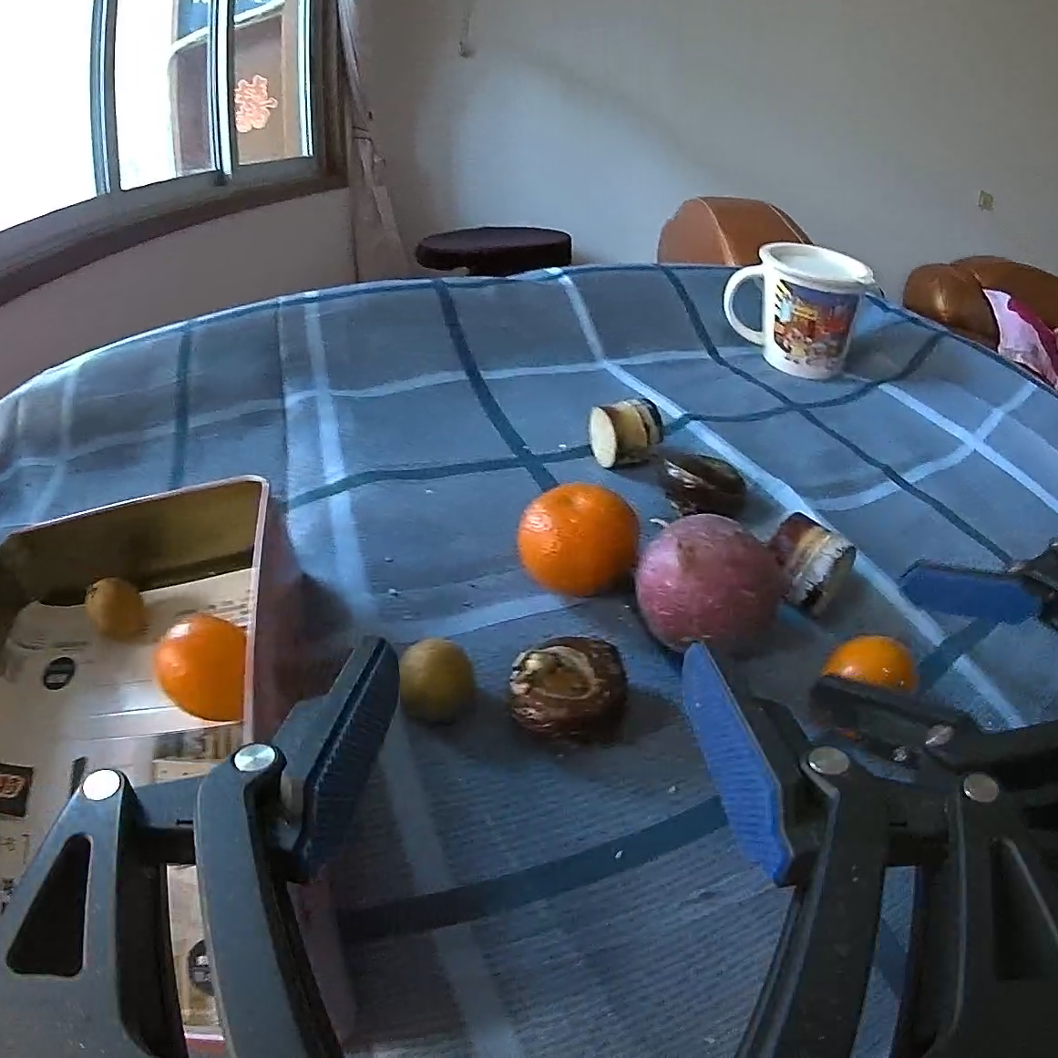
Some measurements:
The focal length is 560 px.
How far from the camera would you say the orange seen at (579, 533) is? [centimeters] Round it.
21 cm

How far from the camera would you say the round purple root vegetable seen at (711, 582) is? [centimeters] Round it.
17 cm

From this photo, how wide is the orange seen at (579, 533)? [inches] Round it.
2 in

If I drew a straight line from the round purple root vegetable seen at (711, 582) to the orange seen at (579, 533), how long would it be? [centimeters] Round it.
6 cm

